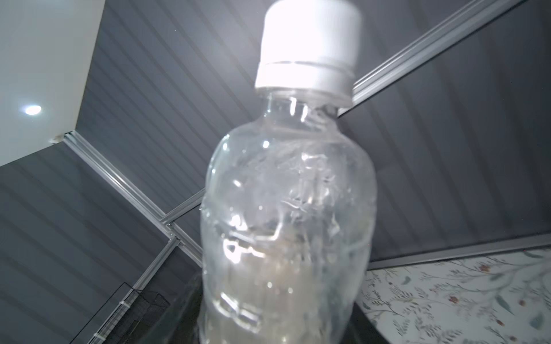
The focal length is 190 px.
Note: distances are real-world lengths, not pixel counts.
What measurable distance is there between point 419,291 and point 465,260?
0.121m

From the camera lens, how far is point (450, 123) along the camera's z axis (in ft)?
1.155

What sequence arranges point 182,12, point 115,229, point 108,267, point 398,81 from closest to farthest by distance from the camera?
1. point 398,81
2. point 182,12
3. point 108,267
4. point 115,229

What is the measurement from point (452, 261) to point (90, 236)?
1.085 m

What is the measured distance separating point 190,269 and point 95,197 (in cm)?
47.4

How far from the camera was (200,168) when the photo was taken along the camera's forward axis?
24.73 inches

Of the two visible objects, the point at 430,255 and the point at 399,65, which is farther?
the point at 430,255

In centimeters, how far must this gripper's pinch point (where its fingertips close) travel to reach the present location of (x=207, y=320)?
3.2

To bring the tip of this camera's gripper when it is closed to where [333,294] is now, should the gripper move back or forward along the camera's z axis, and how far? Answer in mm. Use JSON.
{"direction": "back", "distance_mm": 35}

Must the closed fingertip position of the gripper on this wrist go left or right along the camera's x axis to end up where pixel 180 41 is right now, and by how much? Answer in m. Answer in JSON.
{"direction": "left", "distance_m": 0.183}

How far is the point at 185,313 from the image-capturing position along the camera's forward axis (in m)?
0.067

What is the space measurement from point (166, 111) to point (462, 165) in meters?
0.703

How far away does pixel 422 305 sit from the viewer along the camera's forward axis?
43.7 cm

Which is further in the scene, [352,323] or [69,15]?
[69,15]

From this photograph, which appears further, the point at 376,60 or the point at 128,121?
the point at 128,121

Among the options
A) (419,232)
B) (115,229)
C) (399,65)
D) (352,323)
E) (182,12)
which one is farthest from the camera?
(115,229)

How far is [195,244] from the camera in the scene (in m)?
0.907

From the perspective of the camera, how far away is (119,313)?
0.644 meters

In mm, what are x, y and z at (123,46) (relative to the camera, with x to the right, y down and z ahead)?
(-349, -280, 475)

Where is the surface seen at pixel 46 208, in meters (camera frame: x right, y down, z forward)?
(-0.719, 0.126, 0.632)

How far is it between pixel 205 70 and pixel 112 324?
79.2 cm

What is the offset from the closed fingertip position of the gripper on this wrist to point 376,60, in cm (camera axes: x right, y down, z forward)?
(19.5, -22.5, 24.1)

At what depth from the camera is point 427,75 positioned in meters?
0.326

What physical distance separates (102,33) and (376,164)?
2.377 feet

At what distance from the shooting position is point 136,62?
1.600ft

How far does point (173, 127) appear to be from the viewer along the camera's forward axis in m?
0.570

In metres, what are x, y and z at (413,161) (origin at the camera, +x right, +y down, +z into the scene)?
(0.313, -0.014, 0.408)
